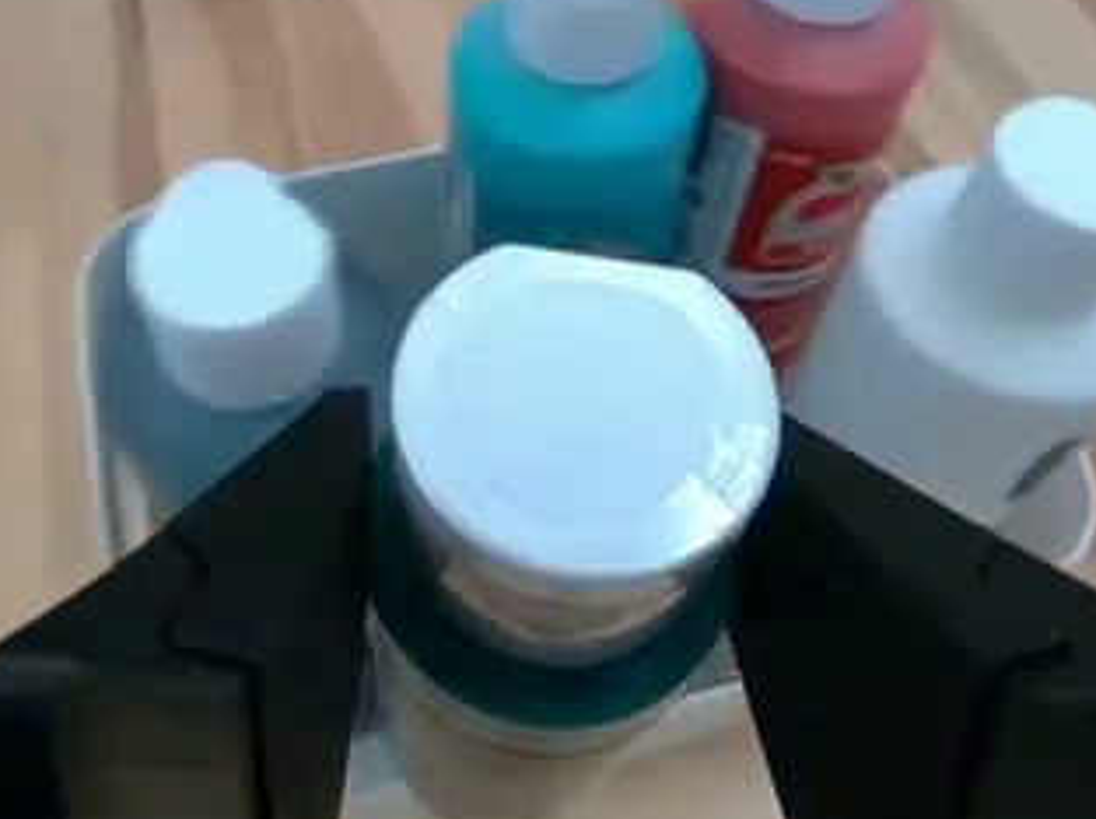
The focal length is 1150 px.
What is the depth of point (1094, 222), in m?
0.145
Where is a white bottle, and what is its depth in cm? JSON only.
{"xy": [989, 334], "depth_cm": 16.1}
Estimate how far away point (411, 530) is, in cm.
8.2
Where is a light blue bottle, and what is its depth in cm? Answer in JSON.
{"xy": [579, 71], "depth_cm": 20.7}
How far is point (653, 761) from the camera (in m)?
0.271
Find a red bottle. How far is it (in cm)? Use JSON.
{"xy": [803, 8], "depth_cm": 21.6}
